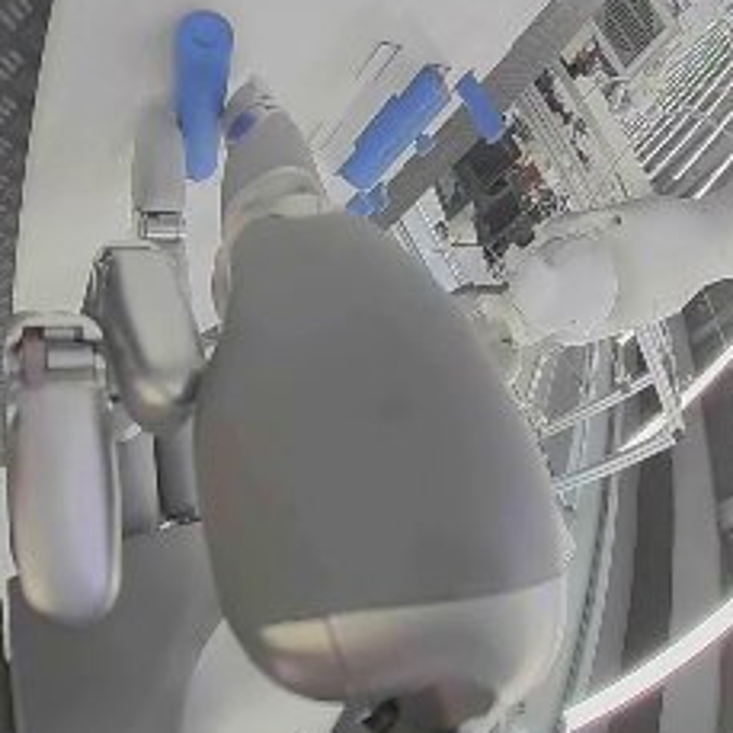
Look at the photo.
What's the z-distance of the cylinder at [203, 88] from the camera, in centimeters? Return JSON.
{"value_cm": 9}
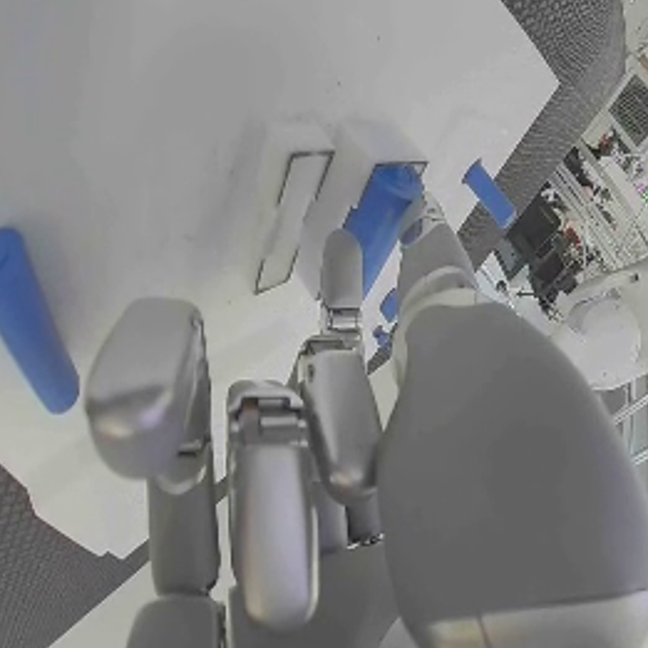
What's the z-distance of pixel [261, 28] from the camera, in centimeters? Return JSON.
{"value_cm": 7}
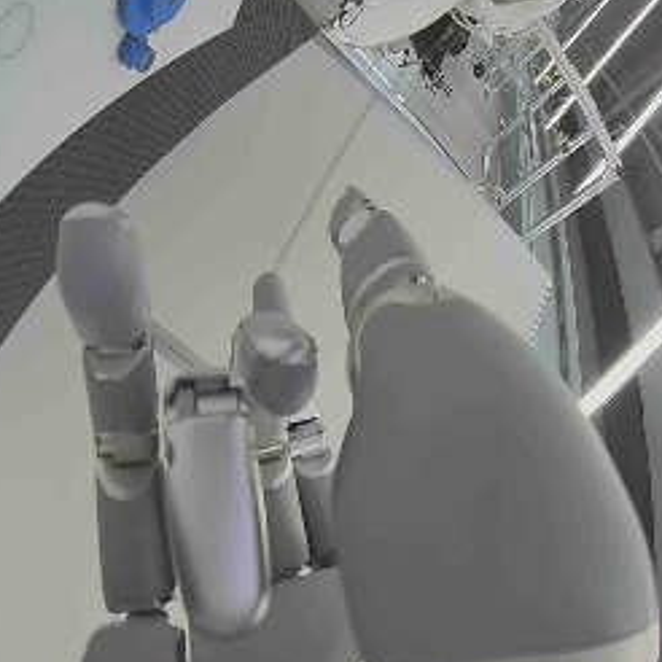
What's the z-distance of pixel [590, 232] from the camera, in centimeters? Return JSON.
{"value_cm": 232}
